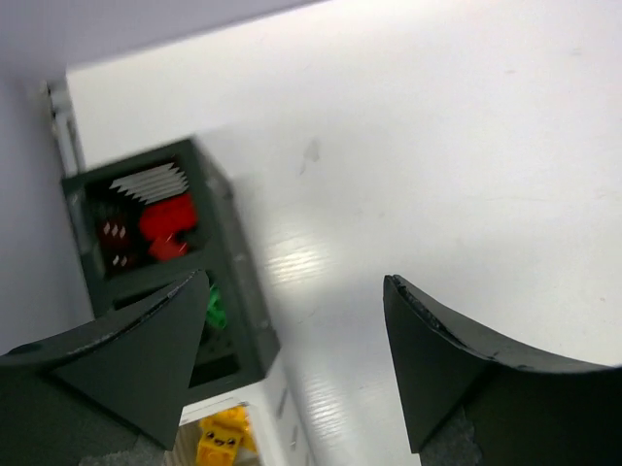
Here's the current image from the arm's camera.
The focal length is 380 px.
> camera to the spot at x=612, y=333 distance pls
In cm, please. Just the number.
39.5
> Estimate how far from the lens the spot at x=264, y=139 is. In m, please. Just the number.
0.423
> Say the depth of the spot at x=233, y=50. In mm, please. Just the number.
436
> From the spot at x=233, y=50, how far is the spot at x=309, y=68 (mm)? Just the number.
90
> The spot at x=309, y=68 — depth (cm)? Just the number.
43.3
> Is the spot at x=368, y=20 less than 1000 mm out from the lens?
Yes
